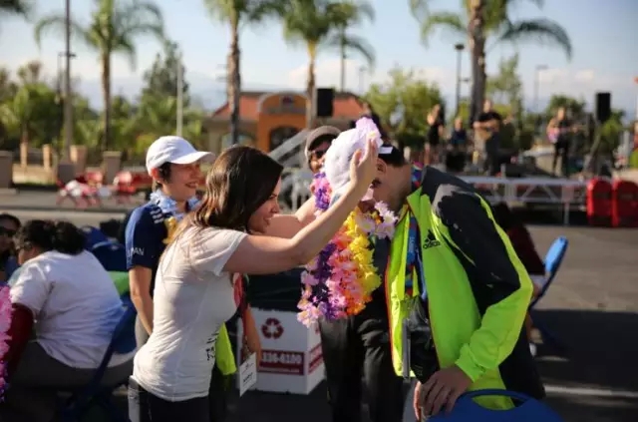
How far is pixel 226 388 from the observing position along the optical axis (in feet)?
11.3

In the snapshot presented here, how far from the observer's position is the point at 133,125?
165 feet

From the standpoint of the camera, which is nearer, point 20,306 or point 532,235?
point 20,306

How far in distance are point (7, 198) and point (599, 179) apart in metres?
17.5

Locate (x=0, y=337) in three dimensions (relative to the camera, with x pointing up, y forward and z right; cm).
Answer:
(-48, 324, -121)

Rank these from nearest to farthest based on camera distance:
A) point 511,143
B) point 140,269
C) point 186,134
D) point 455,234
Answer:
point 455,234, point 140,269, point 511,143, point 186,134

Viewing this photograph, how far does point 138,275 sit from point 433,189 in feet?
5.65

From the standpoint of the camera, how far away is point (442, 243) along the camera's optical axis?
2.38 meters

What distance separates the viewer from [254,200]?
263 cm

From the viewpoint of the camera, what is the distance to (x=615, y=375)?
6.53 m

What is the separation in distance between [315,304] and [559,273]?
8910 mm

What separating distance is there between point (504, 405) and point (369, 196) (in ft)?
2.96

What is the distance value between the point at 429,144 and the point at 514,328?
66.9ft

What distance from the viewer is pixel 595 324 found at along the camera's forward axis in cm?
850

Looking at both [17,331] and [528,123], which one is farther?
[528,123]

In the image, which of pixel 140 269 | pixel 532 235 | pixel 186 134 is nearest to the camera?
pixel 140 269

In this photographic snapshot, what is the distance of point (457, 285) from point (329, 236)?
0.39m

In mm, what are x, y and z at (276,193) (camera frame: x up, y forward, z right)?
(57, 2711, -134)

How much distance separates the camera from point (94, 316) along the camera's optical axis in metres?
4.38

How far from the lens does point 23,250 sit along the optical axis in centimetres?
441

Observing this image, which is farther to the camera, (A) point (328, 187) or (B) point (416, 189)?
(A) point (328, 187)

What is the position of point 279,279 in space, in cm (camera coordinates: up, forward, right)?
(-46, 575, -27)

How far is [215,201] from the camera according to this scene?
2.66 meters
